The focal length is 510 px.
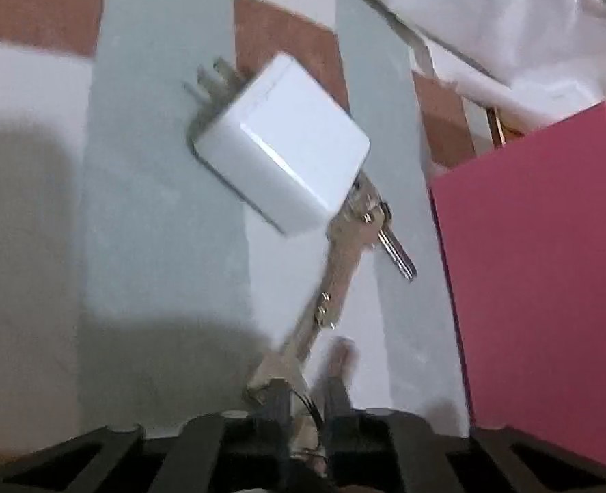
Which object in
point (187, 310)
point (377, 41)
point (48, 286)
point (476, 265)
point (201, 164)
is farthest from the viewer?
point (377, 41)

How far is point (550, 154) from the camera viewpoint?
220 mm

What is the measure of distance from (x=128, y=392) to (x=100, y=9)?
0.148 m

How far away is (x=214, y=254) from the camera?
0.596ft

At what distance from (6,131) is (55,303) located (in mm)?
59

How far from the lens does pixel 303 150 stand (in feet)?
0.599

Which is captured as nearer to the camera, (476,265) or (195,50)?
(195,50)

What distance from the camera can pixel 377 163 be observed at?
10.19 inches

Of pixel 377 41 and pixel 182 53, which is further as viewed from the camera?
pixel 377 41

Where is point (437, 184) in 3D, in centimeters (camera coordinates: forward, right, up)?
(27.3, 7.4, 3.5)

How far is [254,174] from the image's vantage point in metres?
0.178

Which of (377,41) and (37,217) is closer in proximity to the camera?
(37,217)

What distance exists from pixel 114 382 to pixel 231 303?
0.172 feet

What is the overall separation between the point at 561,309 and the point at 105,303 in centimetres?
19.1

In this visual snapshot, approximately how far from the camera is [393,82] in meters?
0.294

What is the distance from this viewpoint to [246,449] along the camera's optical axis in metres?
0.096

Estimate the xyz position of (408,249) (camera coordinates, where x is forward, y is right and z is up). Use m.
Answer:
(0.253, 0.053, -0.001)

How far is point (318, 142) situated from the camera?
0.189 m

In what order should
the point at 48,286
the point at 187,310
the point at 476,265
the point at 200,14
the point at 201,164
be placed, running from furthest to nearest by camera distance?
1. the point at 476,265
2. the point at 200,14
3. the point at 201,164
4. the point at 187,310
5. the point at 48,286

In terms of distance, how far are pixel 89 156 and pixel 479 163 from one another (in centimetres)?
18.8

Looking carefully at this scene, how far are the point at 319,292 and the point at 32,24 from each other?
0.156 m

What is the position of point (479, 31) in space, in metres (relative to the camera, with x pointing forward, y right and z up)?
(0.305, 0.117, 0.144)

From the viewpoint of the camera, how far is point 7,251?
13.5 cm
